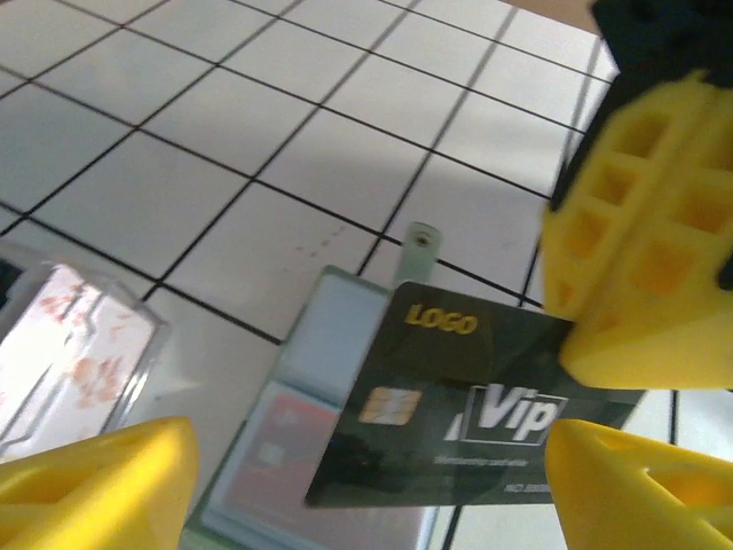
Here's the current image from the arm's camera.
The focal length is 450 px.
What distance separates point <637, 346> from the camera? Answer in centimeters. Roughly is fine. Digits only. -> 9
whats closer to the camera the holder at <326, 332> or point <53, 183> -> holder at <326, 332>
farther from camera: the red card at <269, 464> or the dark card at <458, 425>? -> red card
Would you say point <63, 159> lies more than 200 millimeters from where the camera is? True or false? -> true
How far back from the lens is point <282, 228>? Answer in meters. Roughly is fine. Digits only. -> 0.30
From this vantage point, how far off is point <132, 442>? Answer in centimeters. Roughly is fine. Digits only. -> 8
